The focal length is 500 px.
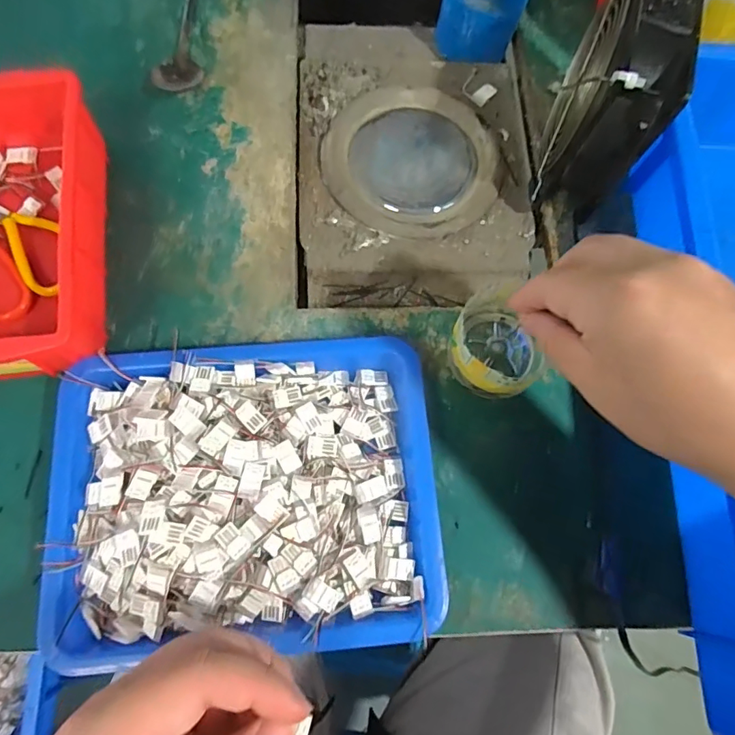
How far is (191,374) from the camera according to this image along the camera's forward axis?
11.83 inches

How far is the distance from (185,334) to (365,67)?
0.26 m

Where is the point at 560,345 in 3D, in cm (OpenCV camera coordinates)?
(9.3, -1.1, 24.3)

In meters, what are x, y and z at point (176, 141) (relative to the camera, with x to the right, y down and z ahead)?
(-0.143, -0.169, 0.377)

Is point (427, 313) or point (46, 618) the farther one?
point (427, 313)

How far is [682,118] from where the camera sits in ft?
1.01

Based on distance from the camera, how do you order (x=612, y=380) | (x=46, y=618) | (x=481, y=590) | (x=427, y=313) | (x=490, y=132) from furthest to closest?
(x=490, y=132)
(x=427, y=313)
(x=481, y=590)
(x=46, y=618)
(x=612, y=380)

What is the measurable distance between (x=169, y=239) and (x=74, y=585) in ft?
0.74

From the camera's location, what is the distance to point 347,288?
37.0cm

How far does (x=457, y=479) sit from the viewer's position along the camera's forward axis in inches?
12.59

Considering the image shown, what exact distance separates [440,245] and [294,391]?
156 millimetres

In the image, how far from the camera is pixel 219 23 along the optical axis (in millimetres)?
409

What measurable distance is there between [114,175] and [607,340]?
348 millimetres

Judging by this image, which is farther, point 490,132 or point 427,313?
point 490,132

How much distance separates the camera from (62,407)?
29.2 centimetres

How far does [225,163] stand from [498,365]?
248 mm

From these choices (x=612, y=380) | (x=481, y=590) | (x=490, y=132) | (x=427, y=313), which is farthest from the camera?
(x=490, y=132)

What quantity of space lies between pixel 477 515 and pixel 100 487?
0.723ft

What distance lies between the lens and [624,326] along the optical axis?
0.636 feet

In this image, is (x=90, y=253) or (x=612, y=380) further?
(x=90, y=253)

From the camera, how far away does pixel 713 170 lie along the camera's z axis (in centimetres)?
37.2

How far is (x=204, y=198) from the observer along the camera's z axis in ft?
1.20

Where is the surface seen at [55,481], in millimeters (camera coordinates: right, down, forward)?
(-176, 64, 280)
